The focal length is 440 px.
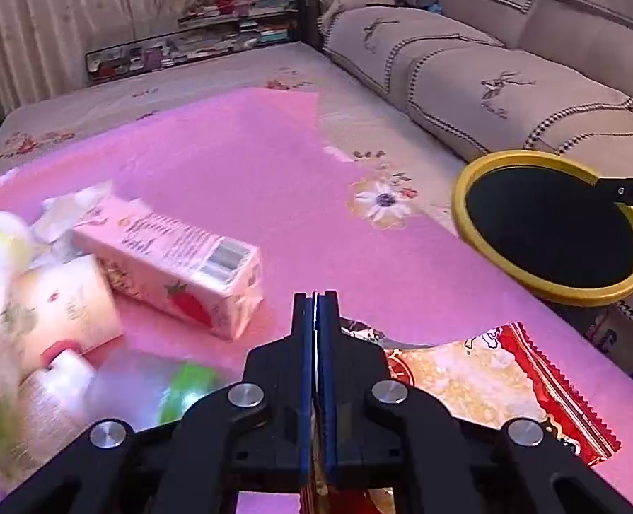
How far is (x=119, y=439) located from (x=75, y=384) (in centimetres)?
16.0

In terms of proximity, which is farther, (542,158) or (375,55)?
(375,55)

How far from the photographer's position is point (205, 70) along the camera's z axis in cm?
211.1

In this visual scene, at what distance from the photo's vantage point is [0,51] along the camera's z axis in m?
2.001

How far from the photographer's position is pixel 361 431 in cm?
7.7

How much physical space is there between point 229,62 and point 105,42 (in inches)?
39.27

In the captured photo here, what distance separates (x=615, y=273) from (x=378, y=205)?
0.309m

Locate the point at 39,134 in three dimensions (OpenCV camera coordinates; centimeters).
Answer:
(-133.0, -54.8, 171.5)

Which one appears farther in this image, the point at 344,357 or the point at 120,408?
the point at 120,408

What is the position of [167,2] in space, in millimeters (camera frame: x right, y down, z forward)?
(-987, -1647, 2379)

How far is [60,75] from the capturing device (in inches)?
90.14

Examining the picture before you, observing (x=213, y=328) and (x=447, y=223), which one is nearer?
(x=213, y=328)

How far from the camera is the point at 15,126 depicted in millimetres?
1831

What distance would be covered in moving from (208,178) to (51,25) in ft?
8.777

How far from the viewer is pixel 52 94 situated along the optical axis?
2.337m

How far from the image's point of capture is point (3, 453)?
13.6cm

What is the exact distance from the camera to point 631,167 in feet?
2.721

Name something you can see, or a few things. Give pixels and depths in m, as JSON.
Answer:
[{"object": "red snack wrapper", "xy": [481, 377], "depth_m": 0.138}]
